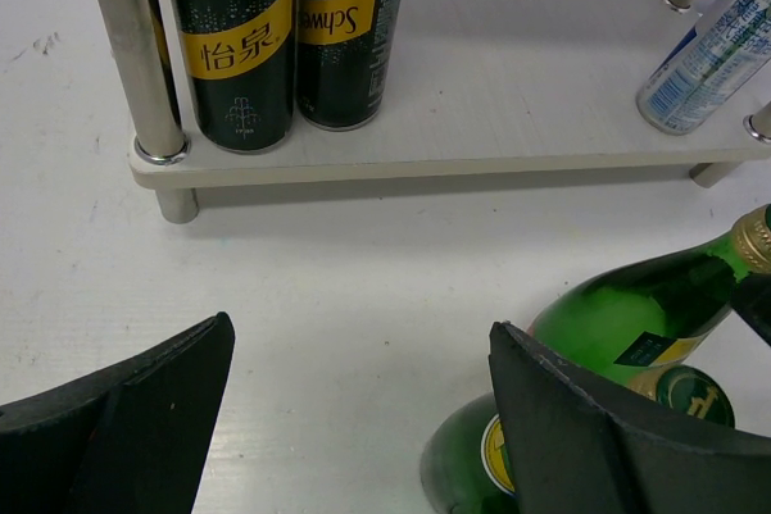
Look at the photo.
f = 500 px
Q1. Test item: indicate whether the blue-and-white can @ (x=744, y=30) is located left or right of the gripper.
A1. right

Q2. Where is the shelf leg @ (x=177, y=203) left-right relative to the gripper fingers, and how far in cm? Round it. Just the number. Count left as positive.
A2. 13

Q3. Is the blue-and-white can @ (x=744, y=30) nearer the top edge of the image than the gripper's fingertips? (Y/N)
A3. Y.

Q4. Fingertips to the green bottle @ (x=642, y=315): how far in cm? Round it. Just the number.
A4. 15

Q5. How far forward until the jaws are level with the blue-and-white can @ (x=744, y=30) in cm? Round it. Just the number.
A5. 23

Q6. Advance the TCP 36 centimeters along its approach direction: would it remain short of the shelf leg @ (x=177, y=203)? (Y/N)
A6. N.

